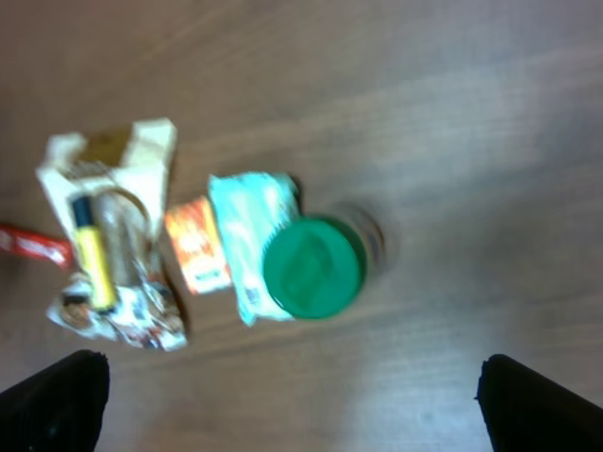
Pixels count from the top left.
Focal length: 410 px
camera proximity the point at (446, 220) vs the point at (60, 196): the point at (446, 220)
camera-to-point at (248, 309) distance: 35 cm
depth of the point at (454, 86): 29 cm
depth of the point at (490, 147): 28 cm
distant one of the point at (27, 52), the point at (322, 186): the point at (27, 52)
